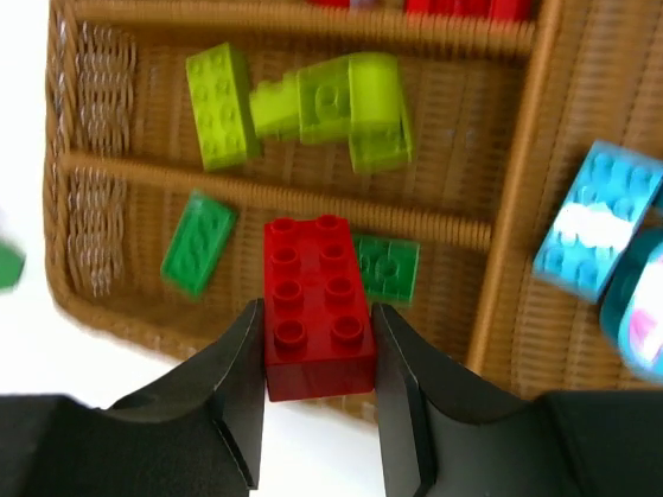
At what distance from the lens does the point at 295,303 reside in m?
0.136

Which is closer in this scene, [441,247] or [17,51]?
[441,247]

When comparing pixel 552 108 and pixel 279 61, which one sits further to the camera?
pixel 279 61

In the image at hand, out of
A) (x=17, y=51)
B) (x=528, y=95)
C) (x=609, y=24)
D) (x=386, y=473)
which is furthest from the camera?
(x=17, y=51)

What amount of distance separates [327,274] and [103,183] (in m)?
0.233

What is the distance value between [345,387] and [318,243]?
5.0 centimetres

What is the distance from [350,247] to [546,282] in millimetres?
139

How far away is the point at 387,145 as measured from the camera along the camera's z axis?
24.3cm

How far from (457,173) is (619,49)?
0.310ft

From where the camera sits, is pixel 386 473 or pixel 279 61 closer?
pixel 386 473

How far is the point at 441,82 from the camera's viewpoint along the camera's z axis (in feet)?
0.823

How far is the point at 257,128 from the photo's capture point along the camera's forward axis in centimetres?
25.6

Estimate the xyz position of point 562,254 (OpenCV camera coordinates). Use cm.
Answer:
(10.8, 0.3, 21.7)

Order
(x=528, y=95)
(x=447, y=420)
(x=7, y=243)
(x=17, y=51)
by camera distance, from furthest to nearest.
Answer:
1. (x=7, y=243)
2. (x=17, y=51)
3. (x=528, y=95)
4. (x=447, y=420)

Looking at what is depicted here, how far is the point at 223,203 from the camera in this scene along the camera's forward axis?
302mm

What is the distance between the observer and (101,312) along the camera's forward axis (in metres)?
0.290

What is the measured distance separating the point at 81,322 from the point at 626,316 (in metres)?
0.301

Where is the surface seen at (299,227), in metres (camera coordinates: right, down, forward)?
(-0.011, -0.007, 0.164)

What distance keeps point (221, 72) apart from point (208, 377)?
229 mm

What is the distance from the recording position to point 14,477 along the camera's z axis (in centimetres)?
3.1

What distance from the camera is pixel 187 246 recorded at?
0.303 meters

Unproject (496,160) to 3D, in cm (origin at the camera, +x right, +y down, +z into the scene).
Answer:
(8.7, -4.6, 24.6)

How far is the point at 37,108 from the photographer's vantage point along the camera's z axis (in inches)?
14.43
